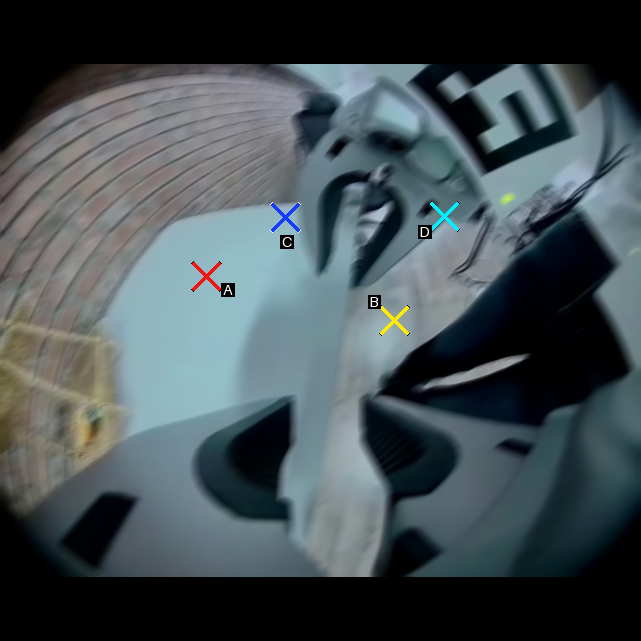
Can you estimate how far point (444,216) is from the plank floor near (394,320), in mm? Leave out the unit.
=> 985
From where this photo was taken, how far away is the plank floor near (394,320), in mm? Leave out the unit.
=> 987
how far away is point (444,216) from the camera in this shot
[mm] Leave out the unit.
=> 83
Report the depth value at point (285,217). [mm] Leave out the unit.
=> 331
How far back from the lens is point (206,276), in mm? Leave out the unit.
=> 269
